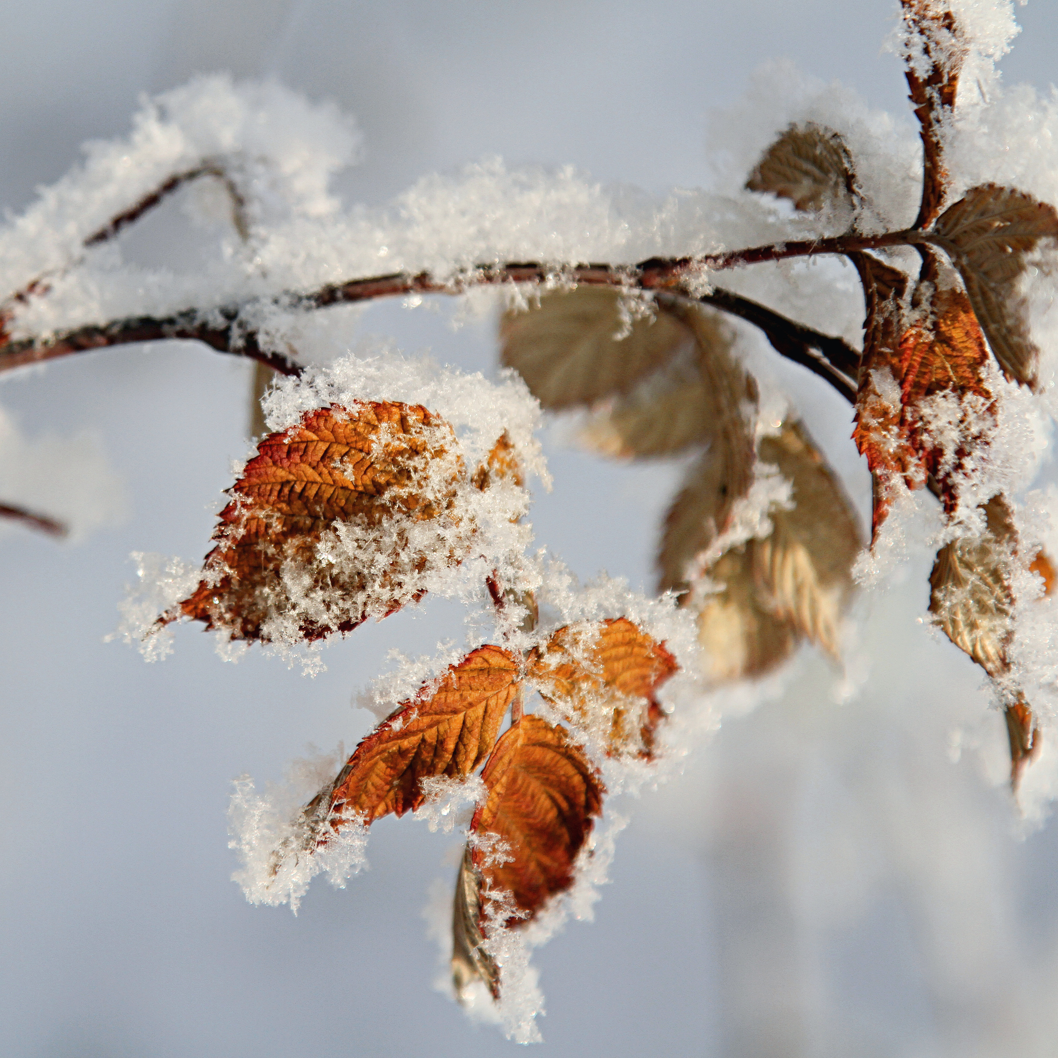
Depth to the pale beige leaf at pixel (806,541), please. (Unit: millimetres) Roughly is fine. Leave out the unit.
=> 80
